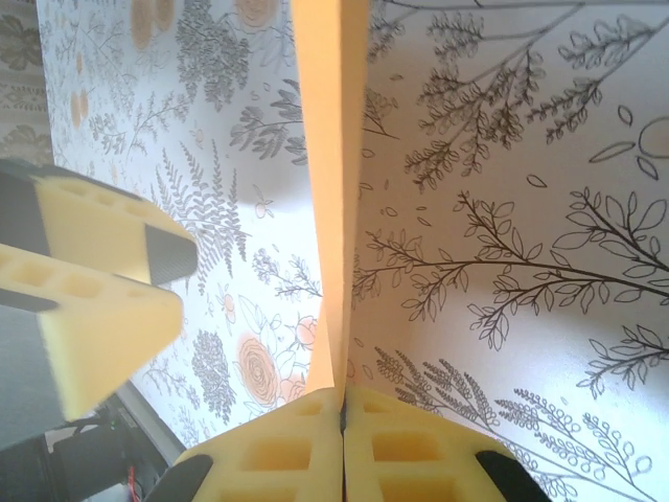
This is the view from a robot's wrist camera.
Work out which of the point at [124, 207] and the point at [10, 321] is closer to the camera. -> the point at [10, 321]
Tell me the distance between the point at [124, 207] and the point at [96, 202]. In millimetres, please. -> Just about 12 millimeters.
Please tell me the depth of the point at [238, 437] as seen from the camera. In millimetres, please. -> The depth is 67 millimeters.
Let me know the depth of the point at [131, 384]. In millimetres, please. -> Somewhere near 426 millimeters.
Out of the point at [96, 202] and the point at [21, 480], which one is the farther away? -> That's the point at [21, 480].
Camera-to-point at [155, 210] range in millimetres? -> About 172 millimeters from the camera.
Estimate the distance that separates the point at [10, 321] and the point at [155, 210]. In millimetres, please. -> Best guess: 83 millimeters.
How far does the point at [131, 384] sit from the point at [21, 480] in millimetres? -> They're about 111 millimeters apart.
